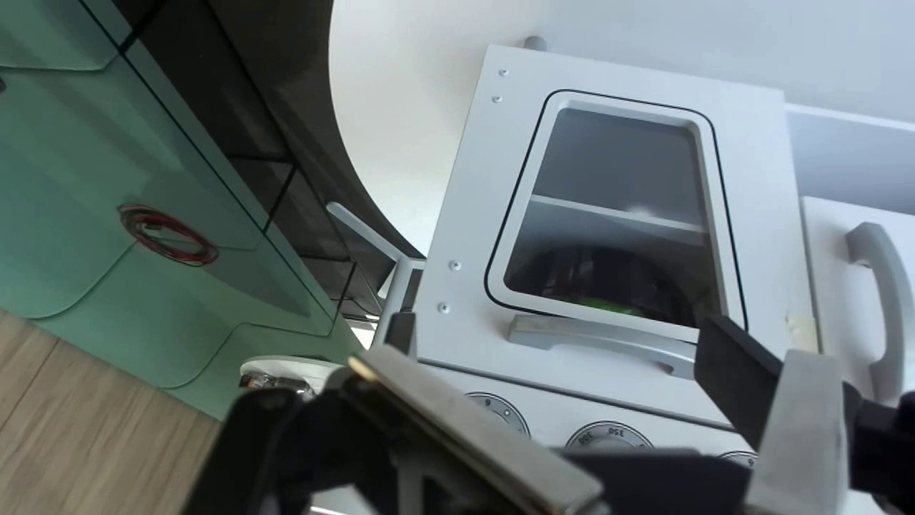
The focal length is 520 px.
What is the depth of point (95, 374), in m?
2.11
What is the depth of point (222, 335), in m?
2.45
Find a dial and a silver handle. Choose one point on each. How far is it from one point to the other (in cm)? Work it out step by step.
Dial: at (602, 435), depth ≈ 32.1 cm
Silver handle: at (538, 331), depth ≈ 32.8 cm
Offset across the image ≈ 7.3 cm
Depth offset = 32.8 − 32.1 = 0.7 cm
Total distance = √(offset across the image² + depth offset²) = √(7.3² + 0.7²) = 7.3 cm
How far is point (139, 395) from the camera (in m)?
2.32
